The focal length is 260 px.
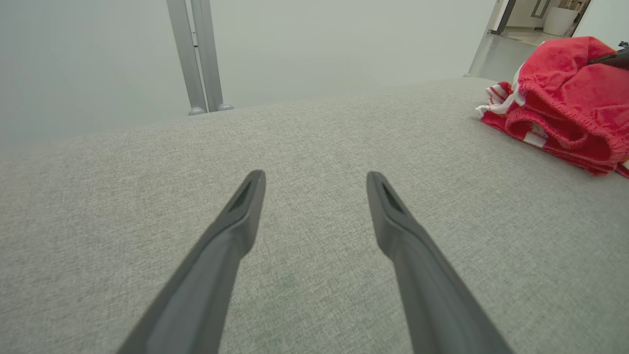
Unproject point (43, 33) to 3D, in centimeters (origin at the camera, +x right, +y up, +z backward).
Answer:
(-47.1, 24.8, -39.1)

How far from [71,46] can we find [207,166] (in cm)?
46.4

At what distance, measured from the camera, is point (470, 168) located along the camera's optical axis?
24.5 cm

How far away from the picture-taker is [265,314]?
13.3cm

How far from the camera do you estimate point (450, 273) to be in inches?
2.59

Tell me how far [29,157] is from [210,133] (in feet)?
0.549

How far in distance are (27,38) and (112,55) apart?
0.127 metres

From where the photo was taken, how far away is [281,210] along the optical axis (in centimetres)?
18.5

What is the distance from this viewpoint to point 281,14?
558 mm

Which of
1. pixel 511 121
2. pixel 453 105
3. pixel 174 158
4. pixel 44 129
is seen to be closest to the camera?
pixel 174 158

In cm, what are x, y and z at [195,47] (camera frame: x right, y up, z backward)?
(-25.5, 27.8, -52.1)

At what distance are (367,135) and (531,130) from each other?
19.8 centimetres

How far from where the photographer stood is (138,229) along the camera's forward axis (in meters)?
0.164

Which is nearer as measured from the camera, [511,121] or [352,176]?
[352,176]

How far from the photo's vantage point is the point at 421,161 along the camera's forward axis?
247 mm

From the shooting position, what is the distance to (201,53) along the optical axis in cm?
53.3

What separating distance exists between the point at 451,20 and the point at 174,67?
2.756ft

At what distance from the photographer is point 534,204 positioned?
21.7 cm

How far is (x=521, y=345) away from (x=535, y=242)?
0.084 meters

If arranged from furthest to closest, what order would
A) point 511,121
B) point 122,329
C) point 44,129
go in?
point 44,129 → point 511,121 → point 122,329

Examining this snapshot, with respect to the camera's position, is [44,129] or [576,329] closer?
[576,329]

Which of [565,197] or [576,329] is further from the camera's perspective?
[565,197]

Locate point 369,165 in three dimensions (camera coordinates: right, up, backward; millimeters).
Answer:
(50, 11, -235)
